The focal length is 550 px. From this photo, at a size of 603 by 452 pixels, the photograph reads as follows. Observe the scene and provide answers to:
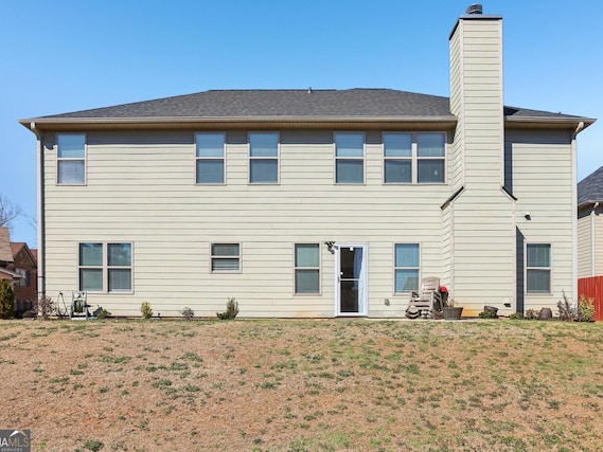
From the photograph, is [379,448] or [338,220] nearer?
[379,448]

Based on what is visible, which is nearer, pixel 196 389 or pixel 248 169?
pixel 196 389

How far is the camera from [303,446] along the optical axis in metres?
7.15

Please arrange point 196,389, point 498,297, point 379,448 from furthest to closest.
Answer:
point 498,297, point 196,389, point 379,448

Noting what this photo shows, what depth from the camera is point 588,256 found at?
23036 mm

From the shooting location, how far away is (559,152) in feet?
50.6

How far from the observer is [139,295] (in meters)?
15.2

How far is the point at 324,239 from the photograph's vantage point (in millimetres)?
15203

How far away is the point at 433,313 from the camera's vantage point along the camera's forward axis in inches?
559

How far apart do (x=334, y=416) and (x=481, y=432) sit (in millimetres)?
2031

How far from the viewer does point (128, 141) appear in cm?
1547

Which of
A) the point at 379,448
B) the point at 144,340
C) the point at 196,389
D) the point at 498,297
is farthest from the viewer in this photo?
the point at 498,297

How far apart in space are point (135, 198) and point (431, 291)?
845 centimetres

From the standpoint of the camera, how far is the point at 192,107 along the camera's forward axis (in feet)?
53.0

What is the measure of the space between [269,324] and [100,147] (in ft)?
23.3

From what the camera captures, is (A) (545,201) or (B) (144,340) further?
(A) (545,201)

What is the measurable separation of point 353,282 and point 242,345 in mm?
5194

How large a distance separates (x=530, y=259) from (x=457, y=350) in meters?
6.01

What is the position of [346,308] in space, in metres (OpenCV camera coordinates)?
(1.22, 2.26, 15.13)

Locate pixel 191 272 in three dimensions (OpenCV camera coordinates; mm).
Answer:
(-3024, 1279, 15198)

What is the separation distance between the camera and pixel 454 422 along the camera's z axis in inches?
308

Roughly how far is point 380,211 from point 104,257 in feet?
25.3

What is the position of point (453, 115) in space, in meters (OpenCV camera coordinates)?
(4.15, -3.02, 15.15)
